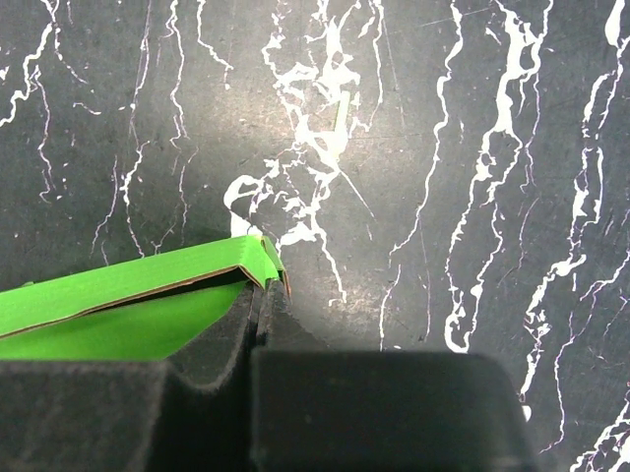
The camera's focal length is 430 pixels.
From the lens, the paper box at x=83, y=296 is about 5.3 in away.
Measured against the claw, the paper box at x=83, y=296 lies left.
